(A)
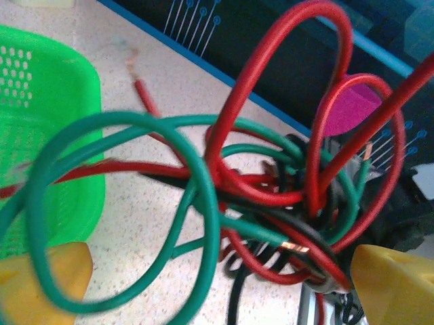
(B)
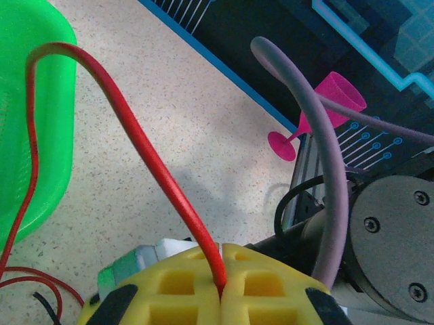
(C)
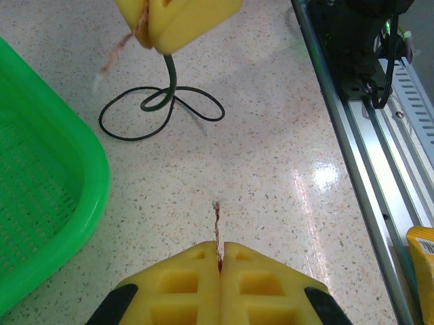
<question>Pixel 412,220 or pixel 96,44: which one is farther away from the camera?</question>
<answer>Pixel 96,44 is the farther one.</answer>
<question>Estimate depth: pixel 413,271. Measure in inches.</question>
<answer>Roughly 9.9 in from the viewpoint.</answer>
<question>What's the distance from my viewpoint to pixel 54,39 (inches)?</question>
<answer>That's 14.5 in.</answer>
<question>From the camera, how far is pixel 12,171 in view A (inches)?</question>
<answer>Close to 10.7 in.</answer>
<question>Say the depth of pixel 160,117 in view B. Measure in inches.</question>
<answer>Maybe 15.8 in.</answer>
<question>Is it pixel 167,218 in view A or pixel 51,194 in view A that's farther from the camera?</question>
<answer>Pixel 167,218 in view A, by depth.</answer>
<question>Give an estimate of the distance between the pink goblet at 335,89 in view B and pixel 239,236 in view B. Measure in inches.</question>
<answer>Around 10.9 in.</answer>
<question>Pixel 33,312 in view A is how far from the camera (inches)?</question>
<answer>2.6 in, roughly.</answer>
